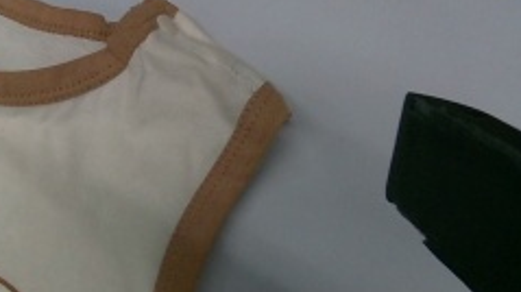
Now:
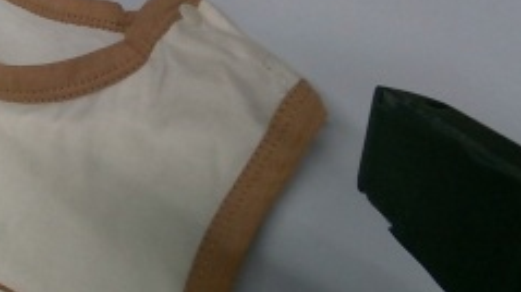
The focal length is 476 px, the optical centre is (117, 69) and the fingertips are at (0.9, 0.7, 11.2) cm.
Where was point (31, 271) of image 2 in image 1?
[18, 259]
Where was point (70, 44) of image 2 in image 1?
[56, 52]
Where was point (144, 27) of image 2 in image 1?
[124, 36]
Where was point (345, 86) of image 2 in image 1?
[309, 89]
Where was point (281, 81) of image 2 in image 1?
[248, 84]
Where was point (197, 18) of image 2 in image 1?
[173, 28]
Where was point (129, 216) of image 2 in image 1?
[109, 208]
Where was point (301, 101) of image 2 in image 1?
[265, 101]
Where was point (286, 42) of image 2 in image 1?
[255, 50]
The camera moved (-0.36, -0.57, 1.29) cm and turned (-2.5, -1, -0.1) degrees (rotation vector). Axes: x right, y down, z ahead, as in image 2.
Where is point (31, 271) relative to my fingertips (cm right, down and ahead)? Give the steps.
Match in image 1: (18, 259)
Lens distortion: small
With the camera's turn undone = (18, 259) rotated by (2.5, 1, 0.1) degrees = (28, 235)
Parallax in y = 235 − 271 = -36 px
Pixels from centre = 235 − 69 = 166 px
Depth = (focal length × move down − pixels from centre × move ahead) ÷ parallax = (476 × (-0.57) − 166 × 1.29) ÷ (-36) = (-271.32 − 214.14) ÷ (-36) = -485.46 ÷ (-36) = 13.5 cm
Right of the camera = (x − centre x) × depth ÷ focal length = (31 − 117) × 13.5 ÷ 476 = -2.4 cm
Down from the camera = (y − centre y) × depth ÷ focal length = (271 − 69) × 13.5 ÷ 476 = 5.7 cm
Offset = (right, down, depth) − fingertips = (-2.4, 5.7, 13.5) − (0.9, 0.7, 11.2) = (-3.3, 5.0, 2.3) cm
Is that point where the fingertips would close? no
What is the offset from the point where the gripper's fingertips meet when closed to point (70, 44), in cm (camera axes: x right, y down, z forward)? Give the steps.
Match in image 1: (56, 52)
Lens distortion: small
With the camera's turn undone = (56, 52) rotated by (2.5, 1, 0.1) degrees = (64, 31)
Parallax in y = 31 − 44 = -13 px
Pixels from centre = 31 − 69 = -38 px
Depth = (focal length × move down − pixels from centre × move ahead) ÷ parallax = (476 × (-0.57) − (-38) × 1.29) ÷ (-13) = (-271.32 − (-49.02)) ÷ (-13) = -222.3 ÷ (-13) = 17.1 cm
Right of the camera = (x − centre x) × depth ÷ focal length = (70 − 117) × 17.1 ÷ 476 = -1.7 cm
Down from the camera = (y − centre y) × depth ÷ focal length = (44 − 69) × 17.1 ÷ 476 = -0.9 cm
Offset = (right, down, depth) − fingertips = (-1.7, -0.9, 17.1) − (0.9, 0.7, 11.2) = (-2.6, -1.6, 5.9) cm
Is that point where the fingertips would close? no
